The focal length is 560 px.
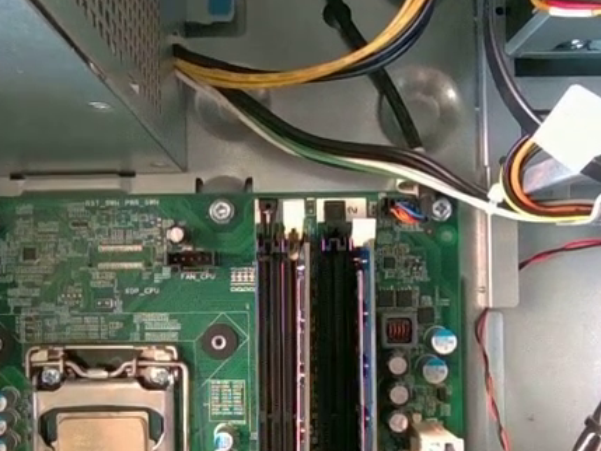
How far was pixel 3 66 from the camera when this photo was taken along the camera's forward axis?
96 millimetres

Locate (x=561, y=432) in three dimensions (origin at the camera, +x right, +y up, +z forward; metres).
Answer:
(0.094, -0.074, 0.198)

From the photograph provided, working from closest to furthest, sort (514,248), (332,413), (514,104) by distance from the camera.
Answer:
(514,104), (332,413), (514,248)

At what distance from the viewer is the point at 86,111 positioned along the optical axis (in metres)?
0.12

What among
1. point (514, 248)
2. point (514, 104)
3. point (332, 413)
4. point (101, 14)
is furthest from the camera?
point (514, 248)

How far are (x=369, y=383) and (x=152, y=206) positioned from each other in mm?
91

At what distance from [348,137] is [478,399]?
0.10 meters

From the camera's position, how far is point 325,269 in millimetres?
174

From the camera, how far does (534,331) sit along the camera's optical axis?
20.0 centimetres

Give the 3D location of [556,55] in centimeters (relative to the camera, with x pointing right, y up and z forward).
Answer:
(8.7, 5.8, 19.8)

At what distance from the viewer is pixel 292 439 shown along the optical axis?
0.17 meters

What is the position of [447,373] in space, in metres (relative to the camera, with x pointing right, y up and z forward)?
(0.047, -0.047, 0.177)

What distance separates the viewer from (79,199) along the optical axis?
0.18 metres

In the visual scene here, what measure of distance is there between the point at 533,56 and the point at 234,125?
0.10 metres

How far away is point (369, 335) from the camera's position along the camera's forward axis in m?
0.16

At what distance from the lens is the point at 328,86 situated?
0.20 meters

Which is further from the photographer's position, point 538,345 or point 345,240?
point 538,345

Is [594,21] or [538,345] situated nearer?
[594,21]

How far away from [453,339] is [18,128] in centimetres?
13.9

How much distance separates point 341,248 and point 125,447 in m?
0.09

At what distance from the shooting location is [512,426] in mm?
196

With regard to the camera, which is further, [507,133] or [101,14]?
[507,133]

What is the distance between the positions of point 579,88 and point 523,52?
93 millimetres
